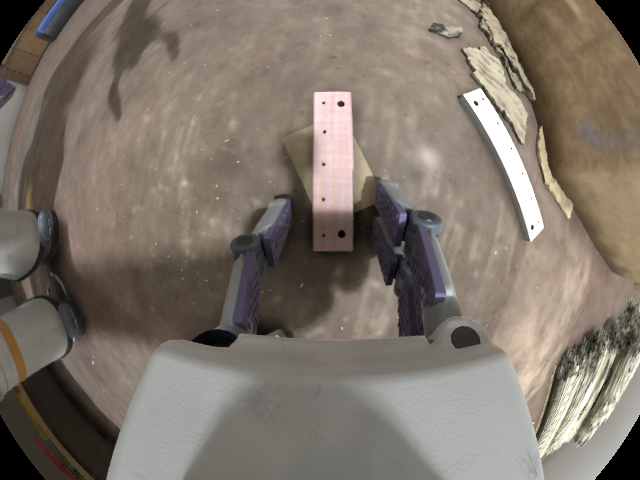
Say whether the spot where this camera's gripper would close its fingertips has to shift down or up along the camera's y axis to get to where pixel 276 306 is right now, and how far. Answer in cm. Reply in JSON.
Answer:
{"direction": "down", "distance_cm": 6.4}

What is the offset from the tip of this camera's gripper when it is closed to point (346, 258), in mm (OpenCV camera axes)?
(12, 24, 34)

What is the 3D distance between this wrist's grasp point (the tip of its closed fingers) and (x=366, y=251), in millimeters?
46

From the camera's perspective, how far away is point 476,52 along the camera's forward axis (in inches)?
4.98

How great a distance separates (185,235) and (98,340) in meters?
0.306

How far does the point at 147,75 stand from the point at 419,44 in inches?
11.97

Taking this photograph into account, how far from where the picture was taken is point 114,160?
0.166m

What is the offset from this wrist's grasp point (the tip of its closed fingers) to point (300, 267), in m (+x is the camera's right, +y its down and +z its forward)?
(-0.022, 0.031, 0.036)

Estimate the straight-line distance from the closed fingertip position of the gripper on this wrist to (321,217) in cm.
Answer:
2.1

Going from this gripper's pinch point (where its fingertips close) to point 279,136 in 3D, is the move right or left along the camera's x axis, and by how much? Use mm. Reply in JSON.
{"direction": "left", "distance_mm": 39}

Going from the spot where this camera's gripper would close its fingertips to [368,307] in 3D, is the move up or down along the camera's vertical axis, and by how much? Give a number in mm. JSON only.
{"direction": "down", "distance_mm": 64}

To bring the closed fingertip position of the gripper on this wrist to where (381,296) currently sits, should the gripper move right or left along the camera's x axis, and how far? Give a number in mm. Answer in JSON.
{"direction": "right", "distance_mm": 41}

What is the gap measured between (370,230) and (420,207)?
44 millimetres

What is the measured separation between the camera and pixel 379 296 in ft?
0.543

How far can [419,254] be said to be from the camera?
0.072 metres

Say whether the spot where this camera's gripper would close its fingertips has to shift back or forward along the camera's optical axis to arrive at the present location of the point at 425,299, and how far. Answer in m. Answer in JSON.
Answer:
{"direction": "back", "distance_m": 0.072}

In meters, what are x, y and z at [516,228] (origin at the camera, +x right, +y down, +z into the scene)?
(0.188, -0.011, 0.151)

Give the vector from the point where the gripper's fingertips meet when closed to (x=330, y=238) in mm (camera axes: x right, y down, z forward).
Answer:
(0, 9, 20)

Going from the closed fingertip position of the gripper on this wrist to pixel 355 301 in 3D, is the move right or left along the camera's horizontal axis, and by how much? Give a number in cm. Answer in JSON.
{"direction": "right", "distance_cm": 2.0}

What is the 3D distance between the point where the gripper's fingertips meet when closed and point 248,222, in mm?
72
